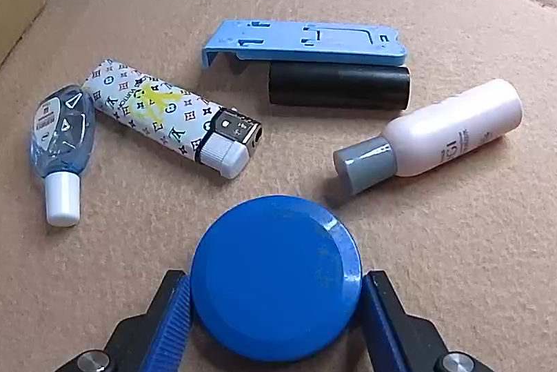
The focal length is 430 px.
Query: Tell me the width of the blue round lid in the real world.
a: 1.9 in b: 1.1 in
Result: a
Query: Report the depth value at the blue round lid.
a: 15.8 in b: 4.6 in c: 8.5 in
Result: b
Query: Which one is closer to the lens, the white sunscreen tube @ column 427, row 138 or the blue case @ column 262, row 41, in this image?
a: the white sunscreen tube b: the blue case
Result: a
